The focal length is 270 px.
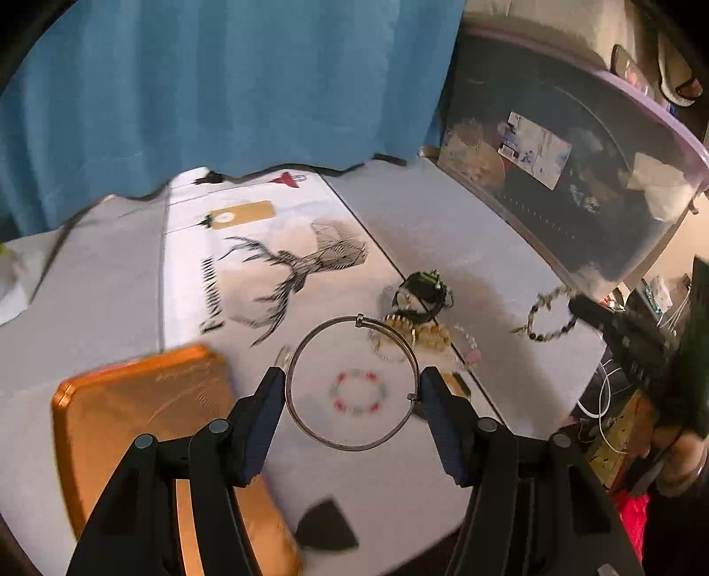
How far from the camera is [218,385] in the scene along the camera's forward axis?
0.785 feet

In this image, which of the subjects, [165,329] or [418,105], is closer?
[165,329]

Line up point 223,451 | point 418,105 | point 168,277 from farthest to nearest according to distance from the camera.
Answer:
point 418,105, point 168,277, point 223,451

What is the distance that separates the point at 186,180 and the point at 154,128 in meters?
0.15

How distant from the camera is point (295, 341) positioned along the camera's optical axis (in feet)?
0.94

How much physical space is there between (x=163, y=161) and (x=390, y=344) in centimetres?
52.2

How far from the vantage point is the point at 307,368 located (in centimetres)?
26.9

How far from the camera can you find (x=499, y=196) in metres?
0.54

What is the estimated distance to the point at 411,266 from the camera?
1.282 ft

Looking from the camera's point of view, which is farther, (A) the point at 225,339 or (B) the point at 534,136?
(B) the point at 534,136

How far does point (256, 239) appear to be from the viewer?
37.8cm

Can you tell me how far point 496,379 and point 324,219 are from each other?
349 millimetres

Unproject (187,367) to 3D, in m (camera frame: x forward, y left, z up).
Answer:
(0.241, 0.172, -0.070)

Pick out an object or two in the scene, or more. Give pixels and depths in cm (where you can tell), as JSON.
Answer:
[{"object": "grey table", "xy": [465, 248], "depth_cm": 44.5}, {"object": "orange tin", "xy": [142, 426], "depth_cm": 19.0}, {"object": "dark beaded string", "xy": [547, 317]}, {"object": "thin metal bangle", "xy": [351, 383]}, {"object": "white deer-print cloth", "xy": [266, 275], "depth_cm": 33.8}]

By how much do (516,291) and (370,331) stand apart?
0.27 m

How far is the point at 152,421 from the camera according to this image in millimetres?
197

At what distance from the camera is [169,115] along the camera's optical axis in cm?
32.8

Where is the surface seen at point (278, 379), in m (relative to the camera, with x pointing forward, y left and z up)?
(0.104, 0.030, -0.032)
